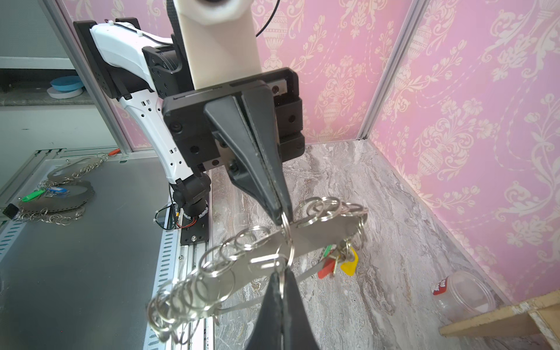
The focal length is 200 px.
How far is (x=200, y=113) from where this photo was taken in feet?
0.421

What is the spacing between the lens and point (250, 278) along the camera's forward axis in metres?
0.116

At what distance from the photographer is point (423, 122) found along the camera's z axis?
70.1 centimetres

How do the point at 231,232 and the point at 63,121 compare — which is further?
the point at 63,121

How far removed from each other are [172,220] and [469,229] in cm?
87.9

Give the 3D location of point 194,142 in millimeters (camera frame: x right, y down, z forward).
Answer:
(-63, -19, 143)

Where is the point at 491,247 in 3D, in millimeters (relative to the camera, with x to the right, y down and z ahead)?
(581, 199, 543)

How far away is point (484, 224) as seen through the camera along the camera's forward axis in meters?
0.552

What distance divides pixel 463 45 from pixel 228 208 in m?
0.822

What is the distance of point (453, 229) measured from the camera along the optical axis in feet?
2.077

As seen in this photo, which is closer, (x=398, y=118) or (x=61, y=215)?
(x=61, y=215)

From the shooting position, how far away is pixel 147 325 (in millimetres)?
401

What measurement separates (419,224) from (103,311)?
0.859m

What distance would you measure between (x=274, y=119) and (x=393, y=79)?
2.908 feet

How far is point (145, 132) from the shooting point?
42.6 cm

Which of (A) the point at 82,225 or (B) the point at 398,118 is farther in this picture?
(B) the point at 398,118

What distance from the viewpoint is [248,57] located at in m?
0.143
